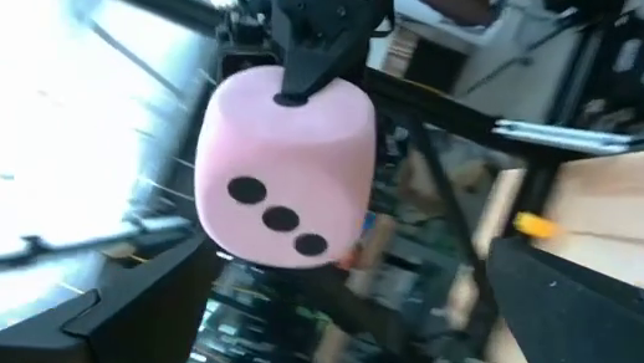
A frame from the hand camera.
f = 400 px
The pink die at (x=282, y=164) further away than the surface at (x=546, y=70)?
Nope.

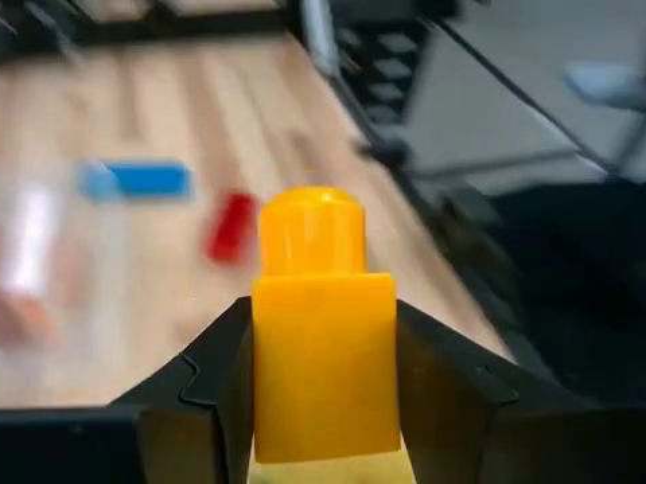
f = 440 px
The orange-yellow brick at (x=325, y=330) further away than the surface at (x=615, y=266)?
Nope.

